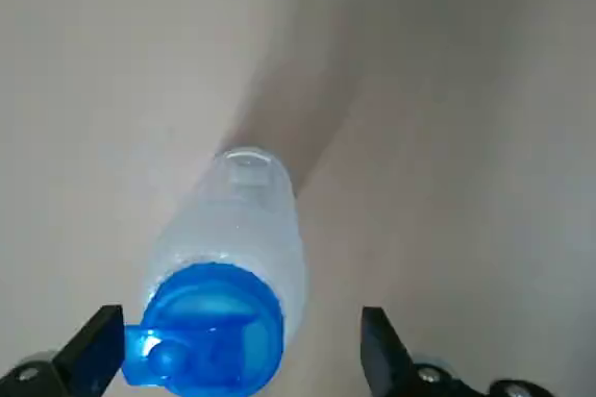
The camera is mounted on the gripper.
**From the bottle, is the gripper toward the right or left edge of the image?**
Right.

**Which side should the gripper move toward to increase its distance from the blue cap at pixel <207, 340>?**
Right.

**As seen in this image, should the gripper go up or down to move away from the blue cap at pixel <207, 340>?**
Up.

